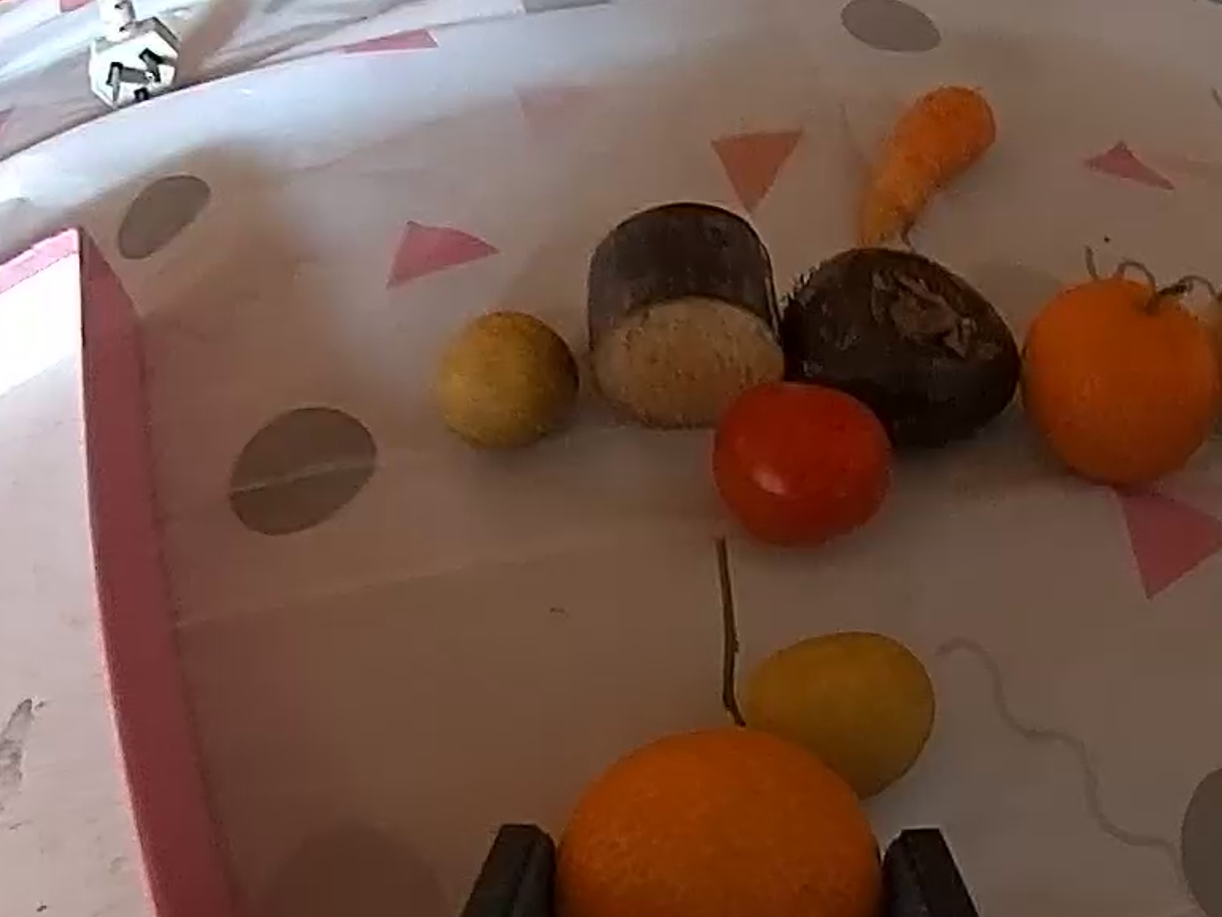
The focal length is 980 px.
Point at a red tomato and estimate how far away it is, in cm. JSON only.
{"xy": [800, 463], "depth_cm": 15.3}
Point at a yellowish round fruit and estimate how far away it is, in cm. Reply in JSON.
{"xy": [506, 380], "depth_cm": 16.4}
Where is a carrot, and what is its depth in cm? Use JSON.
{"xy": [931, 158], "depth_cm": 21.6}
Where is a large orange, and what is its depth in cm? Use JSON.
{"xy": [720, 897], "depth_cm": 10.4}
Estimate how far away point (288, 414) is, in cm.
18.4
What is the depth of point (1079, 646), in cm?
15.9
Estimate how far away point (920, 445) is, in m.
0.179
